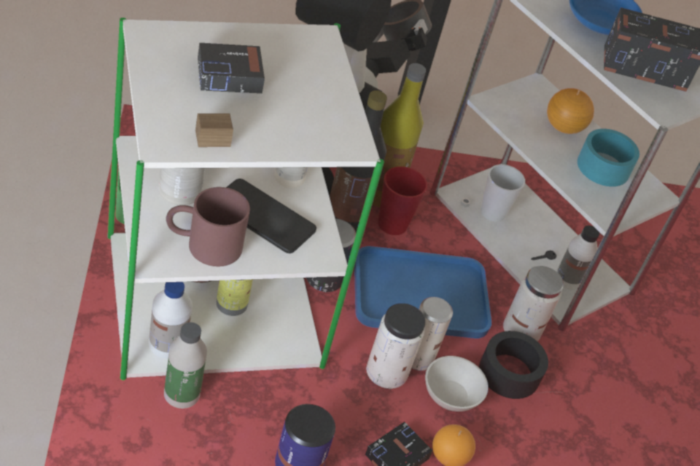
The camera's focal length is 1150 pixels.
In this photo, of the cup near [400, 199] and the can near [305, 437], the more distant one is the cup.
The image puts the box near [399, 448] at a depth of 176 cm.
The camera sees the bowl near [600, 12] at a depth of 187 cm.
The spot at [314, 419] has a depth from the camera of 166 cm.
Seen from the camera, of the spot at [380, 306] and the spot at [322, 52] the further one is the spot at [380, 306].
